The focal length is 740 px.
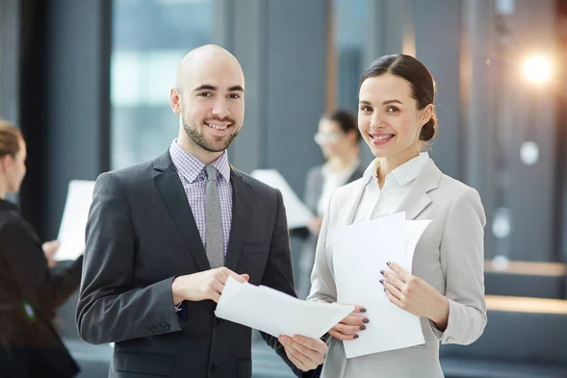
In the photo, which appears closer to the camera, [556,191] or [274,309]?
[274,309]

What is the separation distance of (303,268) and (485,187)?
132cm

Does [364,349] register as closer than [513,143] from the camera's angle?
Yes

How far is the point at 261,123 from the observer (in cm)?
522

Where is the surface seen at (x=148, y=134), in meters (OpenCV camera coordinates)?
(-0.96, -0.39, 5.25)

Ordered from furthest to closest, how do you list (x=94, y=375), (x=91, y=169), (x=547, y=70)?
(x=547, y=70) → (x=91, y=169) → (x=94, y=375)

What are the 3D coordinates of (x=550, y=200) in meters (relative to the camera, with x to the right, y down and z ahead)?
(2.81, 0.12, 7.78)

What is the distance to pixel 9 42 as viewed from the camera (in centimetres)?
392

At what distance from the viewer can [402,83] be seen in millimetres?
1637

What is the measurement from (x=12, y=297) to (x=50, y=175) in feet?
5.78

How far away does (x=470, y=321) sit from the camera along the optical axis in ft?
5.08

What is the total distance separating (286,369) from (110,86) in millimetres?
1976

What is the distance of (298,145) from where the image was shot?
214 inches

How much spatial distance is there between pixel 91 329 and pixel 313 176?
10.9 feet

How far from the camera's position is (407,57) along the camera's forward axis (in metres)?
1.68

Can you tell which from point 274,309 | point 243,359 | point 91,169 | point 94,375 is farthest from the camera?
point 91,169

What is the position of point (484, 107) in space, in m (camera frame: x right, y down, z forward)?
(1.38, -0.56, 5.06)

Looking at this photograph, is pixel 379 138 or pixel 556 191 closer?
pixel 379 138

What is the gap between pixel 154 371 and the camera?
1.64m

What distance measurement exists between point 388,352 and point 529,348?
230 centimetres

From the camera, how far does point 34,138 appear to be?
418cm

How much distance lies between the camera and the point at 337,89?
5727 mm

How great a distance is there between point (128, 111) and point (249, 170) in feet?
4.19
